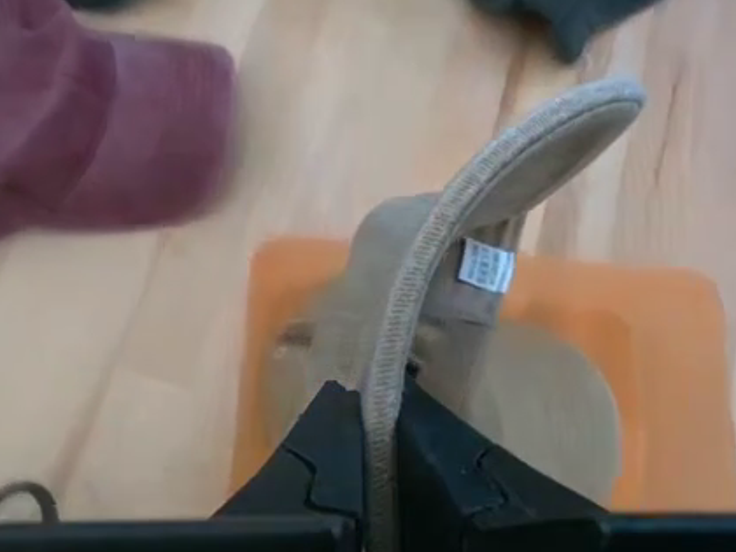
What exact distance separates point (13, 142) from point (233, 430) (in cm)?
21.0

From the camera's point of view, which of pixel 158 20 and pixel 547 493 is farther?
pixel 158 20

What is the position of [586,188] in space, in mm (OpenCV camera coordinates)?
(153, -62, 423)

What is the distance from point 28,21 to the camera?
1.068ft

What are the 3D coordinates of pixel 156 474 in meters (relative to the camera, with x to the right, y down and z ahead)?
(-0.126, 0.118, 0.323)

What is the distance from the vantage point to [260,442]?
1.109 ft

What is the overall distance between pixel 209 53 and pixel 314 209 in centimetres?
12.2

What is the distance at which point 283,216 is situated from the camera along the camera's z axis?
38.0 cm

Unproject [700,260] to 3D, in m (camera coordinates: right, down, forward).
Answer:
(0.230, -0.011, 0.421)

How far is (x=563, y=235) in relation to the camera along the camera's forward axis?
1.343 ft

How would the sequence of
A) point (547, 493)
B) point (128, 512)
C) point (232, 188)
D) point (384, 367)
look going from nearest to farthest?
1. point (547, 493)
2. point (384, 367)
3. point (128, 512)
4. point (232, 188)

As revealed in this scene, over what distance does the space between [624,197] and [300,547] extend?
439mm

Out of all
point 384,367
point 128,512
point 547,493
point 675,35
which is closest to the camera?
point 547,493

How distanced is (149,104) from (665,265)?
1.183 feet

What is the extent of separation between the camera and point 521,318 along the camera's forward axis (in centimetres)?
38.6

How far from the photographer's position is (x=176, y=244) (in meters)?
0.362

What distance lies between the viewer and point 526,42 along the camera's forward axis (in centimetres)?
44.9

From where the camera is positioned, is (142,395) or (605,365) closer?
(142,395)

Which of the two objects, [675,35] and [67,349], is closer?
[67,349]

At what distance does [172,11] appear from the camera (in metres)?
0.408

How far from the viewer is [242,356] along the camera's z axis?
0.350m

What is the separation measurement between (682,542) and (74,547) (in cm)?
3.7

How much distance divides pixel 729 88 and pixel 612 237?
0.166m
